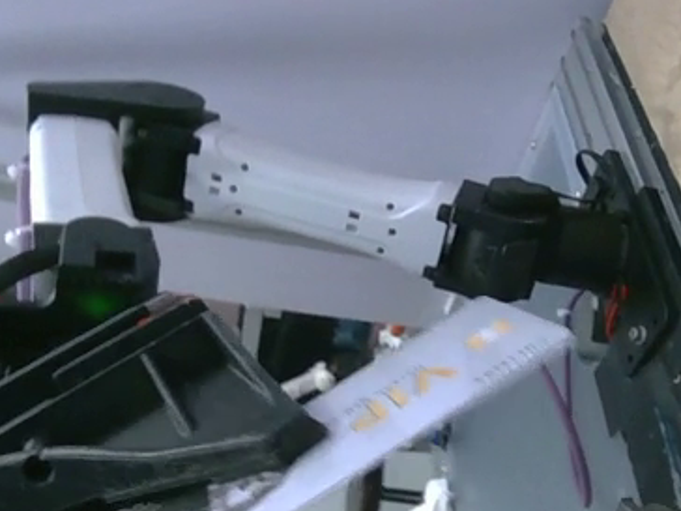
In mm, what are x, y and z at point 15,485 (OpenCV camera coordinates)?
(-85, 61, 216)

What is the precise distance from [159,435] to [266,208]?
37.7cm

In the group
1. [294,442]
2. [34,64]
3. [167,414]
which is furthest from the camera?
[34,64]

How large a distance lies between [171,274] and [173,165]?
0.659 m

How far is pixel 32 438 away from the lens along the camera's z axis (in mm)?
233

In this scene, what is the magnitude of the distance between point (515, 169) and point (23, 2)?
547 millimetres

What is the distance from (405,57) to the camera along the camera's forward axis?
848 mm

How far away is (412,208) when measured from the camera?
578 mm

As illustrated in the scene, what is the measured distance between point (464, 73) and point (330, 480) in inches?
29.05

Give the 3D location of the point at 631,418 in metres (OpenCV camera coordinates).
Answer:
(0.210, 0.117, 0.563)

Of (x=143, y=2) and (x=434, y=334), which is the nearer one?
(x=434, y=334)

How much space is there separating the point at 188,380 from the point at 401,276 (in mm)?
948

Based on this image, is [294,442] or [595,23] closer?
[294,442]

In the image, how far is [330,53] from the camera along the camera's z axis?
33.67 inches

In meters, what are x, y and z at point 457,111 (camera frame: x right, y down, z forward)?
(0.128, -0.155, 0.889)

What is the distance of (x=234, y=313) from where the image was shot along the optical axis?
1504 mm

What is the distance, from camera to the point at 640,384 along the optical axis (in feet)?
1.834

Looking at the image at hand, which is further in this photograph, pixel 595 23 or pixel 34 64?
pixel 34 64

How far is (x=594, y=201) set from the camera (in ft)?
2.158

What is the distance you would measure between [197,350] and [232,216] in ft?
1.172

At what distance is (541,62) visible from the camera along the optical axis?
837 mm

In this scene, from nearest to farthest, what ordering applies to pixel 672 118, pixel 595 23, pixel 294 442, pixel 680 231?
pixel 294 442, pixel 680 231, pixel 672 118, pixel 595 23

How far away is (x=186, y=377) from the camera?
24.0 cm
